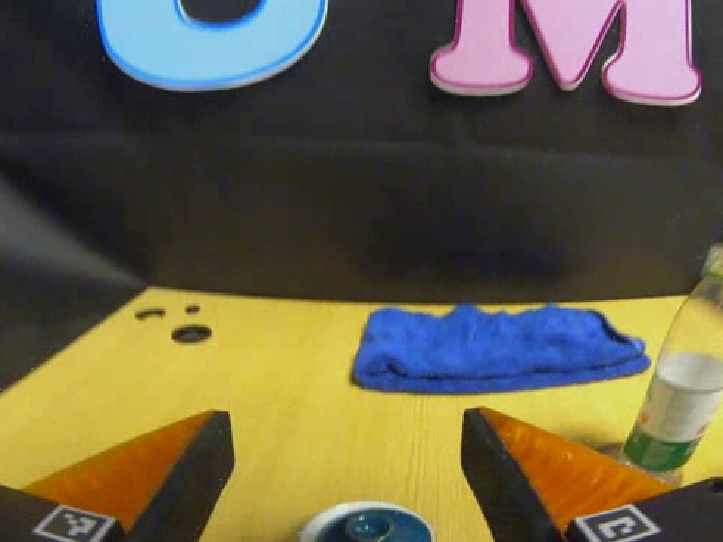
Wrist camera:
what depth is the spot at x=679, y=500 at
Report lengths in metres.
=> 0.074 metres
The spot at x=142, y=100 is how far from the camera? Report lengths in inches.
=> 20.4 inches
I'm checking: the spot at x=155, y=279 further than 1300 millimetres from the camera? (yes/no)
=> No
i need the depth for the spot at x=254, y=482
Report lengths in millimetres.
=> 365 millimetres
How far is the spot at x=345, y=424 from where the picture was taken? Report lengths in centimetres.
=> 45.5 centimetres
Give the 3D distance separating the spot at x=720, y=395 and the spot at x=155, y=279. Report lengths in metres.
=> 0.740 metres
